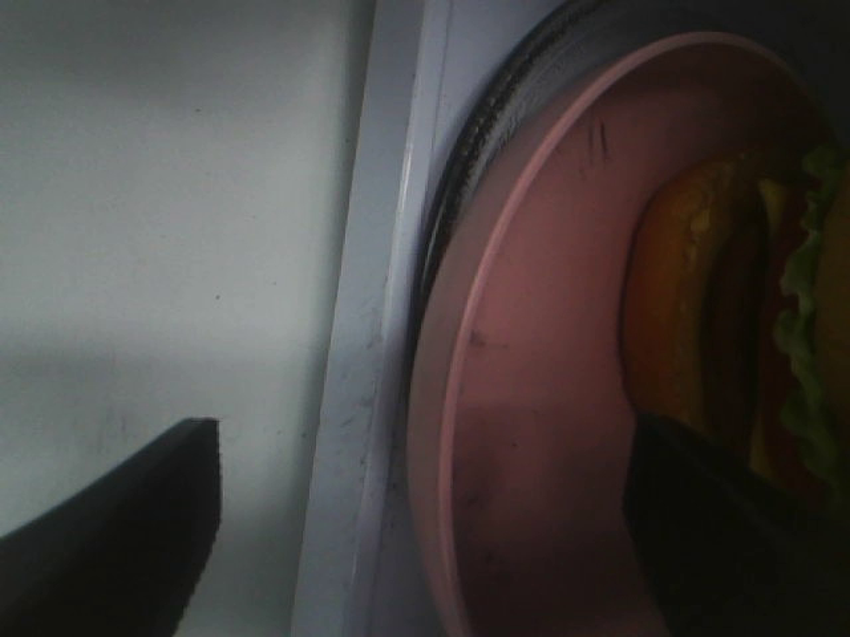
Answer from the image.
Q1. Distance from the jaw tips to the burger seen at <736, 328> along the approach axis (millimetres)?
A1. 72 mm

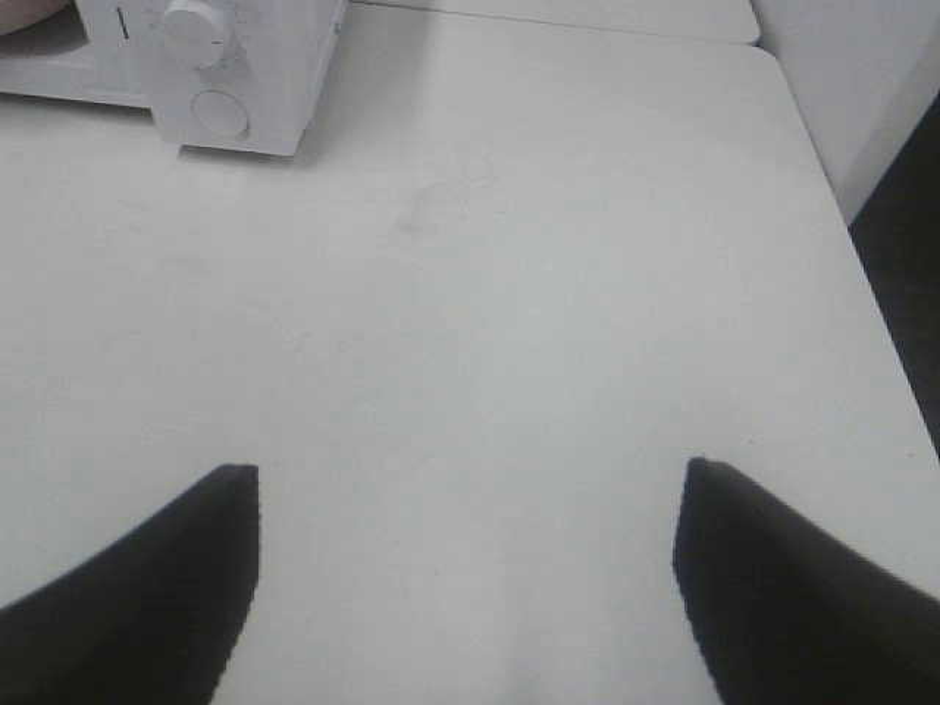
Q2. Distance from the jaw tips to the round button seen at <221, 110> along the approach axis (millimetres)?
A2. 400 mm

